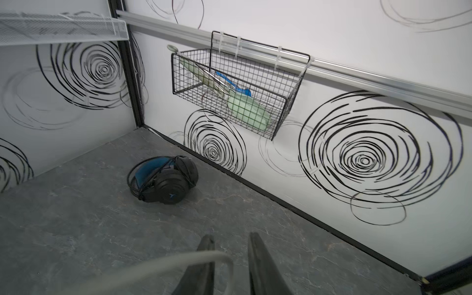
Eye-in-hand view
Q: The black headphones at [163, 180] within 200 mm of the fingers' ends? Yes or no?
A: no
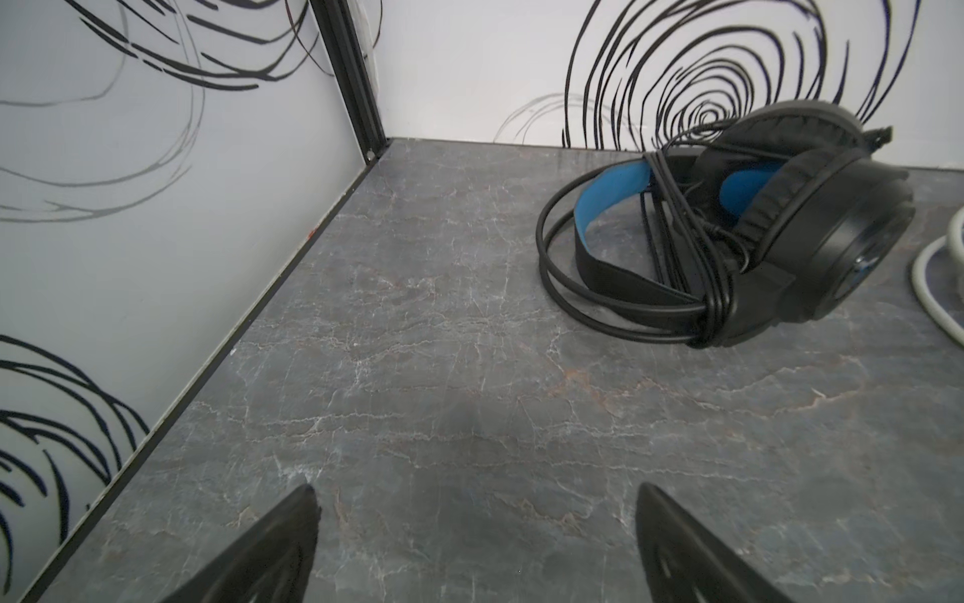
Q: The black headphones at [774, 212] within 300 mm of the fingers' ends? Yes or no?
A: yes
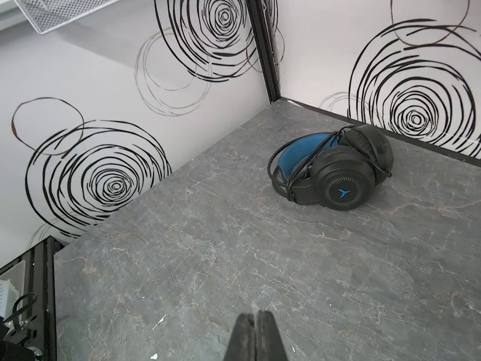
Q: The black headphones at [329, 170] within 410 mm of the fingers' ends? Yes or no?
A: yes
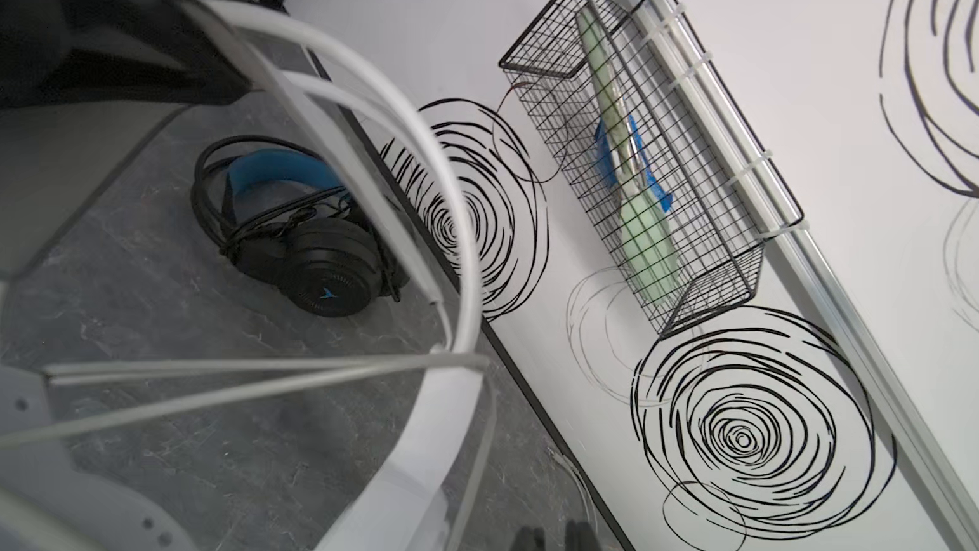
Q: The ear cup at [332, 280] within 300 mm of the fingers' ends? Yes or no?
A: no
